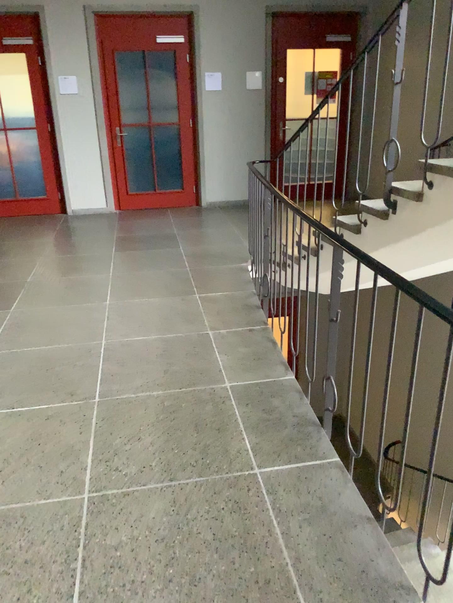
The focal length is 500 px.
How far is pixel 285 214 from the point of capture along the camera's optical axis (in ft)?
10.6

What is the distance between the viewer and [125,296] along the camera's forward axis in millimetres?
3893

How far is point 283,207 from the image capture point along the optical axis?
3219 millimetres

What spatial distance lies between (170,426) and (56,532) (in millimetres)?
709

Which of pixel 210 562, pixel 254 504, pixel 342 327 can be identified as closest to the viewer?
pixel 210 562

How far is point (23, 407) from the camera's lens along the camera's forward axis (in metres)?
2.52

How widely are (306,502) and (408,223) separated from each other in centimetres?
172

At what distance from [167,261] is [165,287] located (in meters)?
0.68

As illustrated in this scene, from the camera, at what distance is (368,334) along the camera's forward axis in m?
1.78

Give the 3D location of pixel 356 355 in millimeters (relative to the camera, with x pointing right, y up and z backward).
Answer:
(491, -229, -1880)

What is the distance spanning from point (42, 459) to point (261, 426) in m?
0.98

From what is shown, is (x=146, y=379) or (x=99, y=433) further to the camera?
(x=146, y=379)

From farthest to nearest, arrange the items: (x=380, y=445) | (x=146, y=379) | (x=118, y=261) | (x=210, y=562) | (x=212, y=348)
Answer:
(x=118, y=261), (x=212, y=348), (x=146, y=379), (x=380, y=445), (x=210, y=562)

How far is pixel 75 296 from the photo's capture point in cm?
391

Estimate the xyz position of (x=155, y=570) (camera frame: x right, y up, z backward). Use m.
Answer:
(-0.23, -0.90, -1.64)

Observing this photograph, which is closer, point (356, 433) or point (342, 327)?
point (356, 433)

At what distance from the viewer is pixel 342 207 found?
3340 millimetres

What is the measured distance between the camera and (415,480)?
1599mm

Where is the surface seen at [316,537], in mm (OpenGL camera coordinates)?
(318, -850, -1756)

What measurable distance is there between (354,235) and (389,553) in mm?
2099

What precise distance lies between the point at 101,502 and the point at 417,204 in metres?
2.21

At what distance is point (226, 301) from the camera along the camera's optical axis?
3.78 metres

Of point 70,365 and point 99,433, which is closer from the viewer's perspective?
point 99,433
